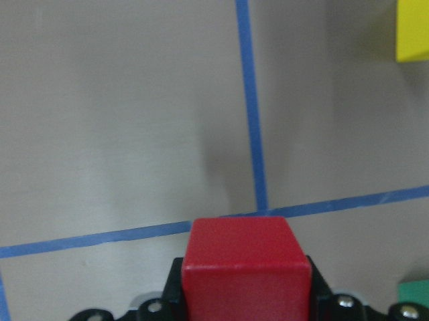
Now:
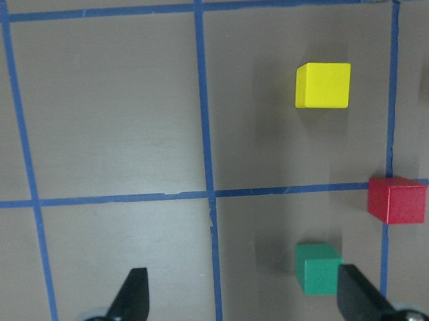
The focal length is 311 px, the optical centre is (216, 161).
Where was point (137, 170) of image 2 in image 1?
[145, 188]
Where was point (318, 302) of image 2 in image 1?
out of view
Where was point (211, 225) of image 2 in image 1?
hidden
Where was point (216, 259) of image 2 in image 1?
hidden
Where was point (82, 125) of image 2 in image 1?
[53, 123]
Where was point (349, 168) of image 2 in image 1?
out of view
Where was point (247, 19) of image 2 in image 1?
out of view
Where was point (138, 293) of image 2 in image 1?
on the gripper
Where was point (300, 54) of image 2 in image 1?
out of view
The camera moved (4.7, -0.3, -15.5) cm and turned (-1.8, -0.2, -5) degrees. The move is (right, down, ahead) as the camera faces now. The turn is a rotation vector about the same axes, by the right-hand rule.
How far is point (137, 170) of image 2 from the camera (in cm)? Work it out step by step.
In image 1: (145, 188)
Lens distortion: small
With the camera's turn undone = (145, 188) rotated by (1.8, 0.2, 5) degrees = (145, 172)
Shift in x = 145 − 137 = 8 px, too small to triangulate
Estimated depth ≈ 41.4 cm
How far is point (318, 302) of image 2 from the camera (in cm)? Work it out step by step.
In image 1: out of view, so can't triangulate
Estimated depth ≈ 44.9 cm
